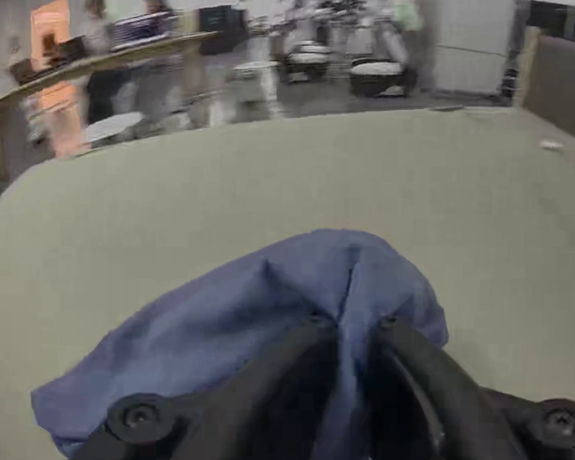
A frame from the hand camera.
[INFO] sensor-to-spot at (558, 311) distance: 24 cm
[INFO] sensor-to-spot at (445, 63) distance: 233 cm
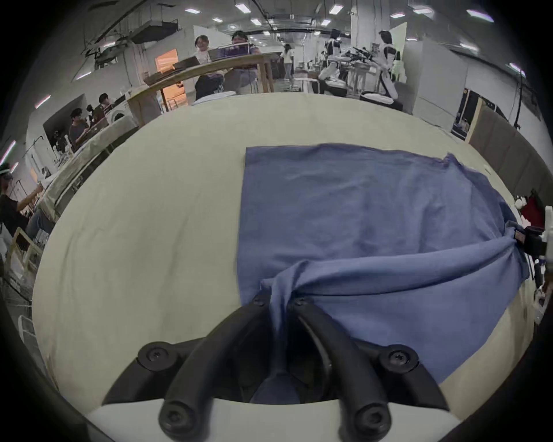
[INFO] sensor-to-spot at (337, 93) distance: 236 cm
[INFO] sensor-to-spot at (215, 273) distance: 13 cm
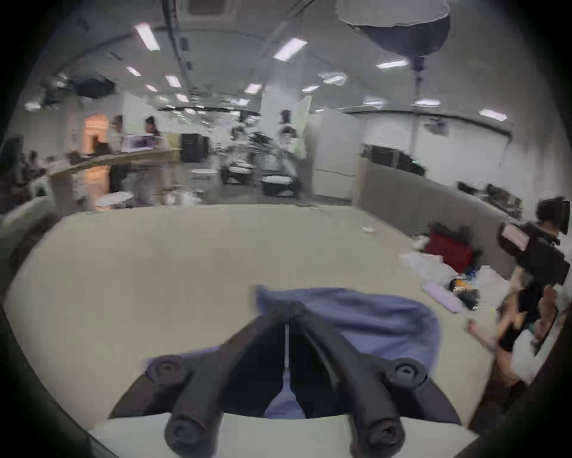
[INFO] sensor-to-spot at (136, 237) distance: 43 cm
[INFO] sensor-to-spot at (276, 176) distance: 282 cm
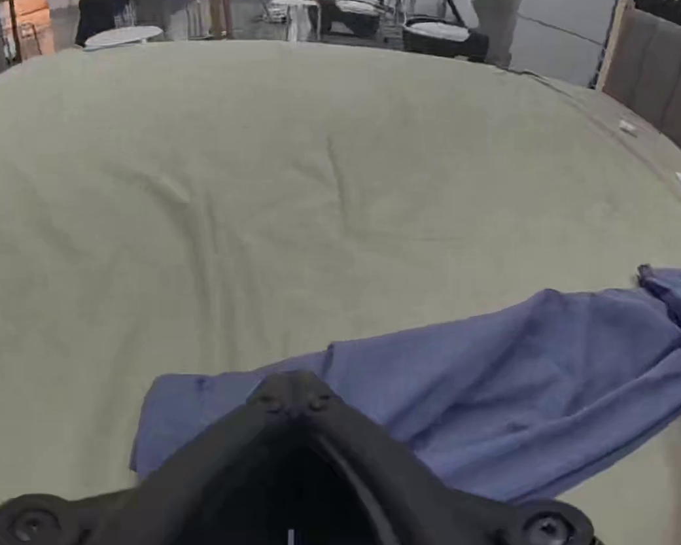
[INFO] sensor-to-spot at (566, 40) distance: 247 cm
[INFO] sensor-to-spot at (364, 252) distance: 32 cm
